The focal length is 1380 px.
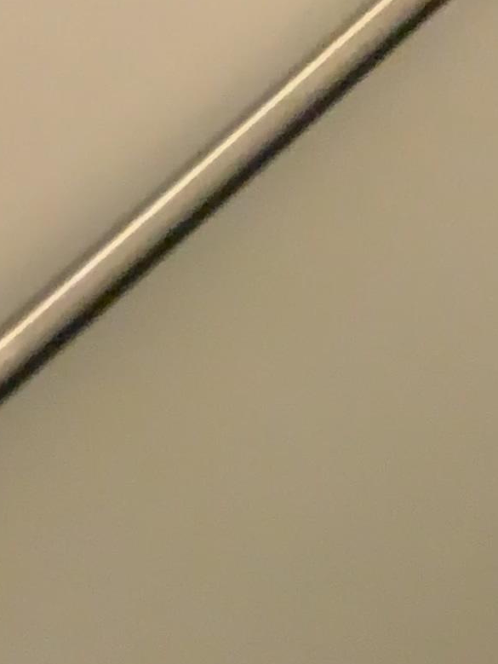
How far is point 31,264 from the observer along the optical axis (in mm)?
1028

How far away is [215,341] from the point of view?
3.76ft

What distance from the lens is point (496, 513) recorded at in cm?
143

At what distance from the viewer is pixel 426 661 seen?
1415 millimetres

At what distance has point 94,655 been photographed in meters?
1.14

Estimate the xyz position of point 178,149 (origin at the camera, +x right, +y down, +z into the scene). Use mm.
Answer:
(-56, -142, 1089)

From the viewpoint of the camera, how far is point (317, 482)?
49.4 inches

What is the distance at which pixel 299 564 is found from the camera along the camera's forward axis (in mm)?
1265

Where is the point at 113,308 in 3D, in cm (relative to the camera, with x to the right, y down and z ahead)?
(-11, -2, 108)

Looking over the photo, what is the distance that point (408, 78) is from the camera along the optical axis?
121cm

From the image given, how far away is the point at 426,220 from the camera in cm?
127
